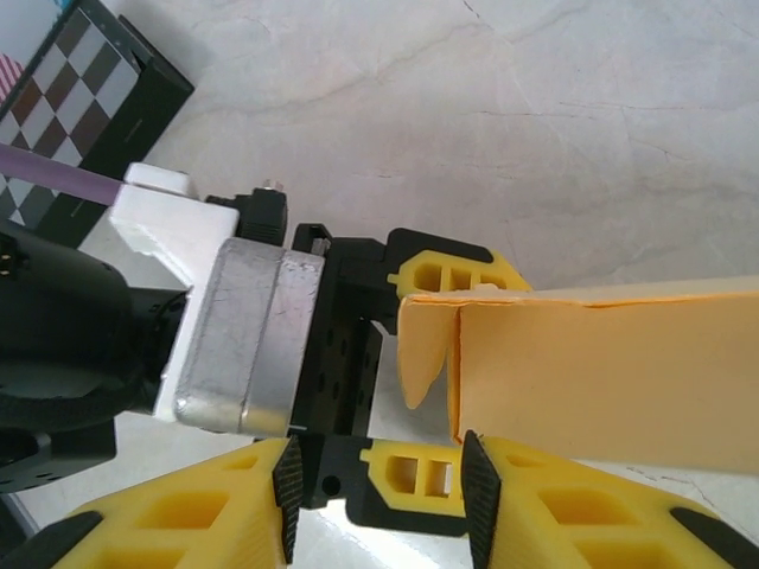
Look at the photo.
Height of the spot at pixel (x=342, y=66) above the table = 0 centimeters
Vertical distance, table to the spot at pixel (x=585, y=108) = 0 centimeters
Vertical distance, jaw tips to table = 14 centimeters
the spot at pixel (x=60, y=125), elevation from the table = 4 centimeters
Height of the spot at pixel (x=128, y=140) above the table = 2 centimeters
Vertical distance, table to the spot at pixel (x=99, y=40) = 4 centimeters
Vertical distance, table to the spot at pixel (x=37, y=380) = 15 centimeters
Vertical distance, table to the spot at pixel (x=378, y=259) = 9 centimeters
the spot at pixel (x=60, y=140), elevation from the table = 4 centimeters
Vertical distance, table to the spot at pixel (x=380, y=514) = 9 centimeters
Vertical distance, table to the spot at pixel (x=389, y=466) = 9 centimeters
